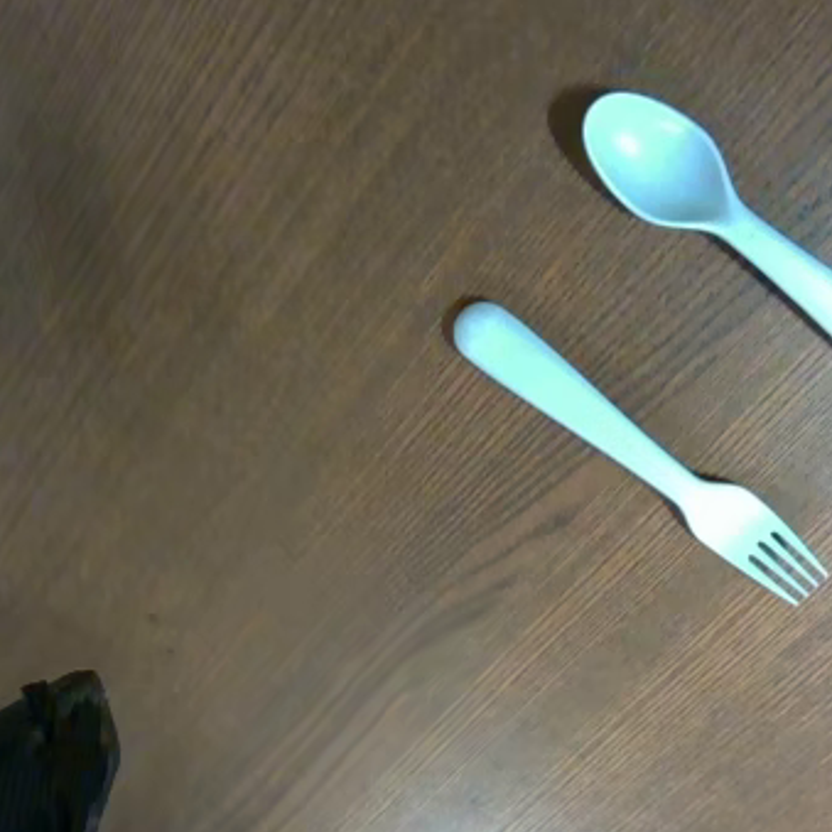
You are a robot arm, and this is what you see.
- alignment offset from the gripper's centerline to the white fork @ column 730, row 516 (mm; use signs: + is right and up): +85, -81
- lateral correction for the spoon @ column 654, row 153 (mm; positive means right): +50
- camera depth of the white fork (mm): 292
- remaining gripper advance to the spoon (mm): 201
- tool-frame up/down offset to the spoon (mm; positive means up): +44
